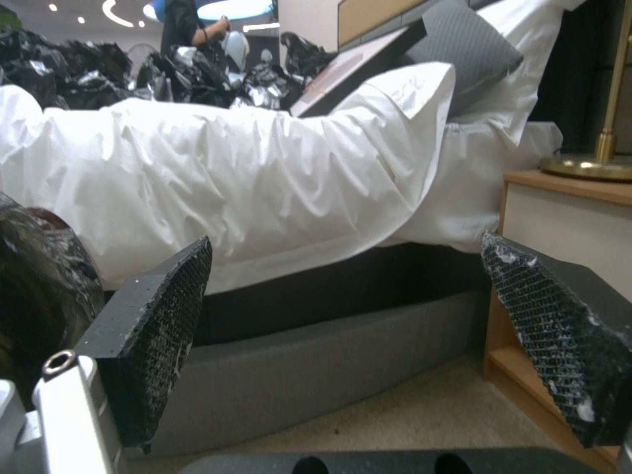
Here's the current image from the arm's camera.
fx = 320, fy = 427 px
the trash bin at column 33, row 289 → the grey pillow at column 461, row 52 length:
85 centimeters.
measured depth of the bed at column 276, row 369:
77 centimeters.
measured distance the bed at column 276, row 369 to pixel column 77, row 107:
75 centimeters.
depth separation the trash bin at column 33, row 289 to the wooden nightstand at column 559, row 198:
38 centimeters.
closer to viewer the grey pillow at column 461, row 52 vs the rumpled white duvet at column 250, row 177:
The rumpled white duvet.
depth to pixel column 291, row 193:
61 centimeters.
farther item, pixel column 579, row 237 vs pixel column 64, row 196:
Pixel column 579, row 237.
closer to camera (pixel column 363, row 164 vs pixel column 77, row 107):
Pixel column 363, row 164.
